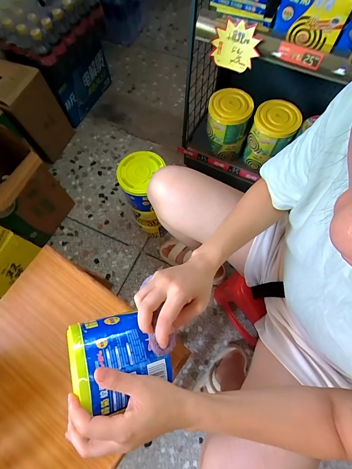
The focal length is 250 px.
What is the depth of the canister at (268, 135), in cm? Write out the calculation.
Edge pixels: (287, 101), (253, 169)
Physical span ≈ 25.5 cm
Span in the image = √((287 − 253)² + (169 − 101)²) = 76 px
Depth = focal length × physical span / span in the image = 250 × 25.5 / 76 = 83.9 cm
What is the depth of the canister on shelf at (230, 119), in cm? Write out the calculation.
Edge pixels: (237, 88), (217, 157)
Physical span ≈ 24.4 cm
Span in the image = √((237 − 217)² + (157 − 88)²) = 72 px
Depth = focal length × physical span / span in the image = 250 × 24.4 / 72 = 84.7 cm
